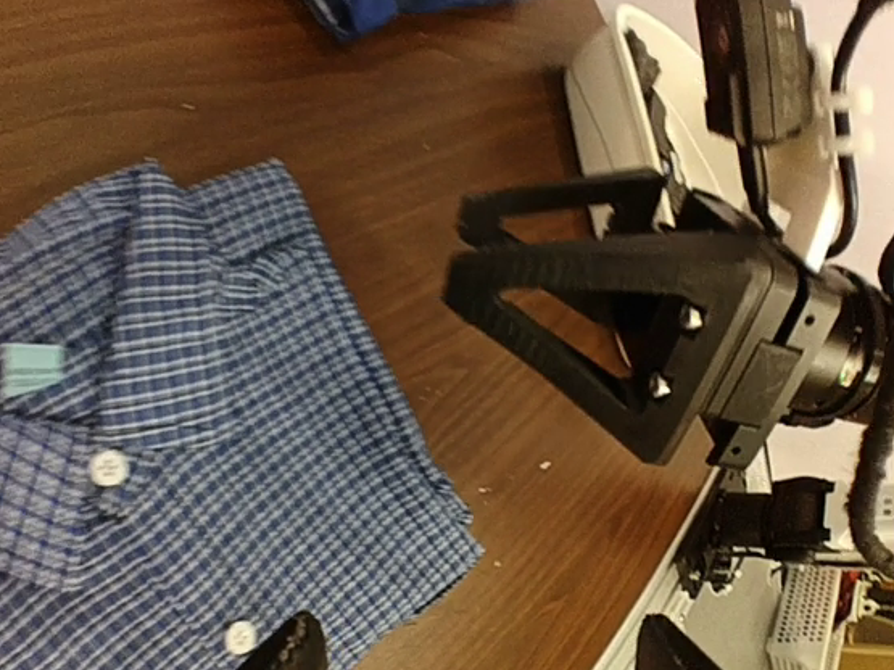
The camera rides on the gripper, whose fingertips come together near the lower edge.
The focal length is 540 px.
How far would the fingers have to move in a straight line to touch the blue cloth at pixel (284, 492), in inches? No need to be exact. -> 5 in
